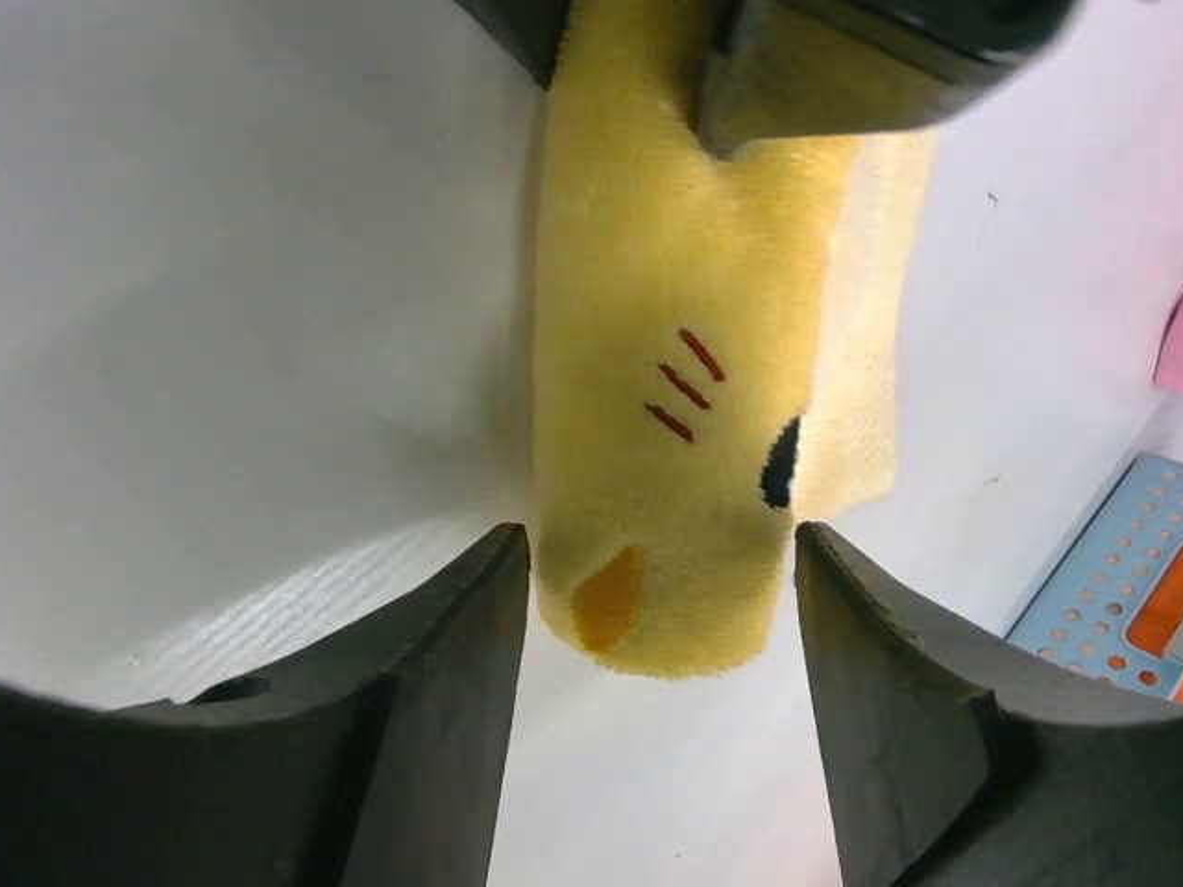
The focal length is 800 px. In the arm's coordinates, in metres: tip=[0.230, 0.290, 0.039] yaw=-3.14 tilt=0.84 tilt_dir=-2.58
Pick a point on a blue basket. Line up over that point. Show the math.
Blue basket: pixel (1176, 507)
Where the gripper would land: (660, 536)
Offset right in the picture ≈ 0.401 m
Offset up in the picture ≈ -0.161 m, after correcting for the viewing angle (in raw pixels, the point is above the landing spot)
Picture right, in the arm's axes = (cos(yaw), sin(yaw)) = (cos(-3.14), sin(-3.14)) = (-1.000, -0.002)
Picture up, in the arm's axes = (-sin(yaw), cos(yaw)) = (0.002, -1.000)
Move = offset right · picture right + offset up · picture up = 0.401 · (-1.000, -0.002) + (-0.161) · (0.002, -1.000) = (-0.401, 0.160) m
New position = tip + move = (0.230, 0.290) + (-0.401, 0.160) = (-0.171, 0.450) m
Length of the move = √((-0.401)² + 0.160²) = 0.432 m
Lined up to begin with (within 0.02 m)? 0.432 ≥ 0.02, so no
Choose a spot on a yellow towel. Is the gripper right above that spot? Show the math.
Yellow towel: pixel (703, 254)
Where the gripper would land: (660, 536)
Offset right in the picture ≈ 0.009 m
Offset up in the picture ≈ 0.051 m
Picture right, in the arm's axes = (cos(yaw), sin(yaw)) = (cos(-3.14), sin(-3.14)) = (-1.000, -0.002)
Picture up, in the arm's axes = (-sin(yaw), cos(yaw)) = (0.002, -1.000)
Move = offset right · picture right + offset up · picture up = 0.009 · (-1.000, -0.002) + 0.051 · (0.002, -1.000) = (-0.009, -0.051) m
New position = tip + move = (0.230, 0.290) + (-0.009, -0.051) = (0.221, 0.239) m
Length of the move = √((-0.009)² + (-0.051)²) = 0.052 m
Lined up (within 0.02 m)? 0.052 ≥ 0.02, so no
